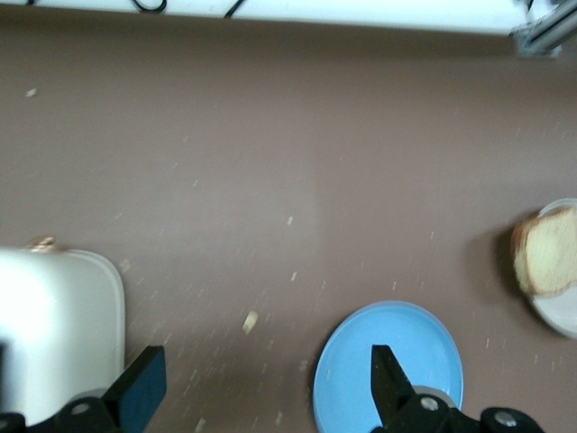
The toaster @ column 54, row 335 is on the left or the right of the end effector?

left

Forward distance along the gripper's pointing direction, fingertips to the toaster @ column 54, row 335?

about 2.6 inches

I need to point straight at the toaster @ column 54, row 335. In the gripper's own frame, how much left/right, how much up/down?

left: 5.9 inches; down: 0.8 inches

